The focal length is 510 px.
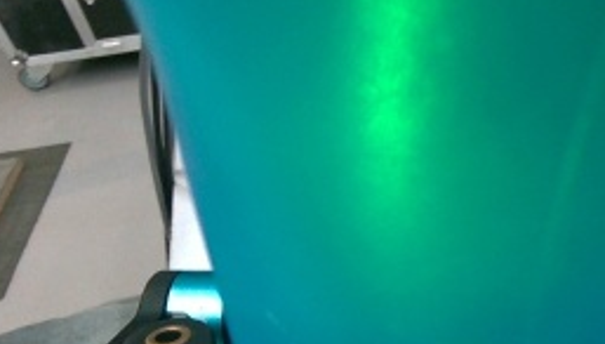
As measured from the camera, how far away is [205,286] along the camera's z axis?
94 mm

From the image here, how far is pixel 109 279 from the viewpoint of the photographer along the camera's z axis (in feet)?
3.866

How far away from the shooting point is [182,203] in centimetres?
34.6

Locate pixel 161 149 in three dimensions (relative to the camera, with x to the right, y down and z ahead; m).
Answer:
(-0.099, -0.015, 0.382)

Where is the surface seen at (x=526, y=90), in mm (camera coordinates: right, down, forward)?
(17, -6, 38)

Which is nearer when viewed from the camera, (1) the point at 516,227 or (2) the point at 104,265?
(1) the point at 516,227

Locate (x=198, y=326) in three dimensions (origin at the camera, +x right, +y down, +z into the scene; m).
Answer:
(-0.016, 0.024, 0.079)

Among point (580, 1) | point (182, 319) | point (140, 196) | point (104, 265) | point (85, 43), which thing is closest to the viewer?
point (580, 1)

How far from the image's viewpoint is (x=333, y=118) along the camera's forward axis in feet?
0.139

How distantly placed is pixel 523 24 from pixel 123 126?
5.804ft

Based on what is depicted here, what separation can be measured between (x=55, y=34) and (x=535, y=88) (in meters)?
2.076

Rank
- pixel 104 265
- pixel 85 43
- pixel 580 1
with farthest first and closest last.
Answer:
pixel 85 43, pixel 104 265, pixel 580 1

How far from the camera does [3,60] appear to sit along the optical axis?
224.2 centimetres

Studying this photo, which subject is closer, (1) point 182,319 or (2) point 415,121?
(2) point 415,121

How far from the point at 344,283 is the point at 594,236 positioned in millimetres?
24

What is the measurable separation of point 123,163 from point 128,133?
0.168m

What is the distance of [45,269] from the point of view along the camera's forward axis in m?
1.232

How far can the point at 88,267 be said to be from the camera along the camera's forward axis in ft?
3.990

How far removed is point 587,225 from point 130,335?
0.064 metres

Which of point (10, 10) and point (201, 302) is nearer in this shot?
point (201, 302)

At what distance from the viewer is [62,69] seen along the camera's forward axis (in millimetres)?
2095

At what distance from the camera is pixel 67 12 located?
179.5cm
